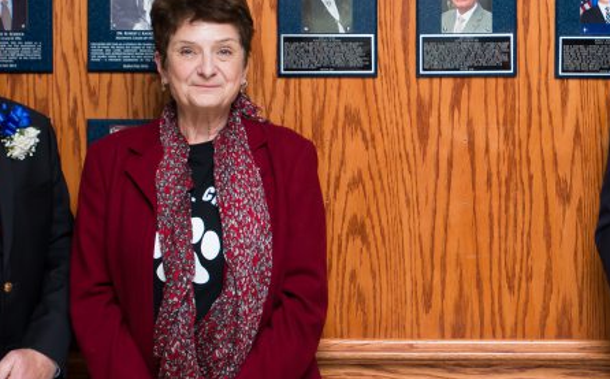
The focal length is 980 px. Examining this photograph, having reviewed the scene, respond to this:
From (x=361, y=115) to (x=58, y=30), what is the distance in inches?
33.6

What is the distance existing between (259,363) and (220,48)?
2.23 ft

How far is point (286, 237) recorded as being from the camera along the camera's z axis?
7.14 ft

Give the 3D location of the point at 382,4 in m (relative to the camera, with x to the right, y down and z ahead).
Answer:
(0.21, -0.49, 2.61)

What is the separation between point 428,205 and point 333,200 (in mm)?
258

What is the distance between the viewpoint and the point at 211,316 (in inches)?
83.0

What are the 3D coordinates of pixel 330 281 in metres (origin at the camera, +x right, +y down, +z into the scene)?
(0.07, 0.25, 2.65)

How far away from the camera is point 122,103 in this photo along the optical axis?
8.94 feet

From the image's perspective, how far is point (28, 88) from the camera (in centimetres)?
275

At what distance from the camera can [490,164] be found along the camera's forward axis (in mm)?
2598

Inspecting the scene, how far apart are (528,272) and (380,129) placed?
1.82 feet

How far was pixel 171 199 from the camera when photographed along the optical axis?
7.01ft

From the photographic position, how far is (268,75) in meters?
2.65

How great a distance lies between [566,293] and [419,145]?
0.56 meters

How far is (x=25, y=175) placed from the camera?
227 cm

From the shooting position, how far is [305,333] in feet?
6.99

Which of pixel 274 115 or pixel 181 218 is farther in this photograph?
pixel 274 115

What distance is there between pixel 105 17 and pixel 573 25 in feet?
4.12

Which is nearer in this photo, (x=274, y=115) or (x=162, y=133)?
(x=162, y=133)

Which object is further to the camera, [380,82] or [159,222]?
[380,82]

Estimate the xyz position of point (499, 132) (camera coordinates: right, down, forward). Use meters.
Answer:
(0.52, -0.15, 2.59)
